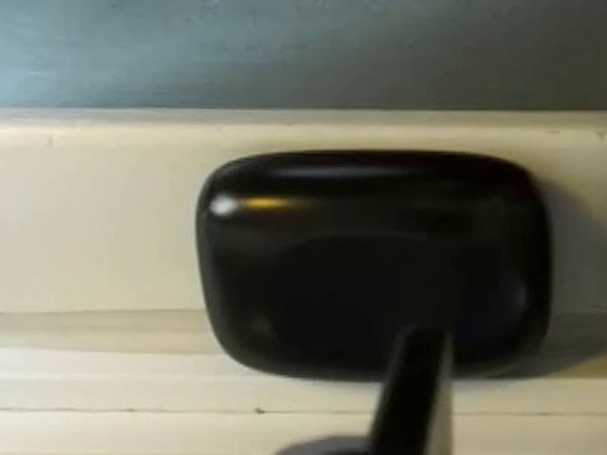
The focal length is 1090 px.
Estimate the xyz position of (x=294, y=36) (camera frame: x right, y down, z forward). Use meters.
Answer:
(-0.003, -0.085, 0.503)

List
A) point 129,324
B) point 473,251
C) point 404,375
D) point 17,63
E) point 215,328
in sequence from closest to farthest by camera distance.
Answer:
point 404,375, point 473,251, point 215,328, point 129,324, point 17,63

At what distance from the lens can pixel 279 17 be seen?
0.533m

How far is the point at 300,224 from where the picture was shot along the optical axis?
272 mm

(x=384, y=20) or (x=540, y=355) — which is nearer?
(x=540, y=355)

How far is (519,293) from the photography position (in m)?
0.269

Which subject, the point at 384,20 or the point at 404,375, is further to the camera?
the point at 384,20

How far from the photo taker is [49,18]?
1.792ft

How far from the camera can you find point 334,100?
1.413 ft

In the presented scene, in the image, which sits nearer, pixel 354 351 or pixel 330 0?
pixel 354 351

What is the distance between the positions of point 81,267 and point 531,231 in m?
0.126

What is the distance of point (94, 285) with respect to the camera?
319mm

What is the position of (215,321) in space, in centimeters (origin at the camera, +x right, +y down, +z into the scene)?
(-2.1, 2.4, 29.0)

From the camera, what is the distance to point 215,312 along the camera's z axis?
28.8cm

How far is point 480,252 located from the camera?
266mm

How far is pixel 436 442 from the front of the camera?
0.133m

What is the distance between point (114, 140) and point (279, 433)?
0.087m

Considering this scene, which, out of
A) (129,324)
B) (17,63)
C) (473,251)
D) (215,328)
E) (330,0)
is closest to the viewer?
(473,251)

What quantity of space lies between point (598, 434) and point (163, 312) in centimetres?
12.6

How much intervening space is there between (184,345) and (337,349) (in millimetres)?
53

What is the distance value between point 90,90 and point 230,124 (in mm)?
175

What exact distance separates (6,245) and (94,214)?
0.027 metres

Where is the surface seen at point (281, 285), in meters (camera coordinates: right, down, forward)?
(-0.005, 0.015, 0.277)
